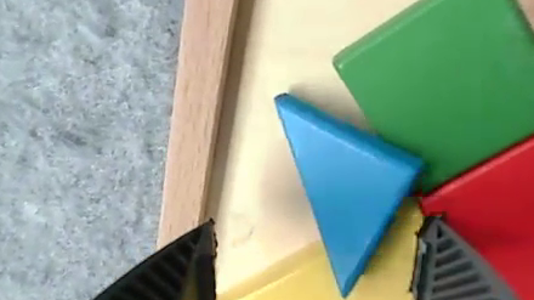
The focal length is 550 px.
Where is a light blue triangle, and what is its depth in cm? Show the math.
Position in the image: (352, 187)
Edges: (307, 197), (419, 157)
Span in the image = √((419 - 307)² + (197 - 157)²) = 119 px
Real span ≈ 2.5 cm
Depth = focal length · real span / span in the image = 550 · 2.5 / 119 = 11.6 cm
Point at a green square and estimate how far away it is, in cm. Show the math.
Position in the image: (454, 72)
Edges: (410, 6), (498, 153)
Span in the image = √((498 - 410)² + (153 - 6)²) = 171 px
Real span ≈ 3.6 cm
Depth = focal length · real span / span in the image = 550 · 3.6 / 171 = 11.6 cm
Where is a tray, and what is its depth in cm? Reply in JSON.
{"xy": [212, 50], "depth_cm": 11.7}
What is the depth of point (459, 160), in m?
0.12
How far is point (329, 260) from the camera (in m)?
0.13
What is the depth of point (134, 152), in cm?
13.9
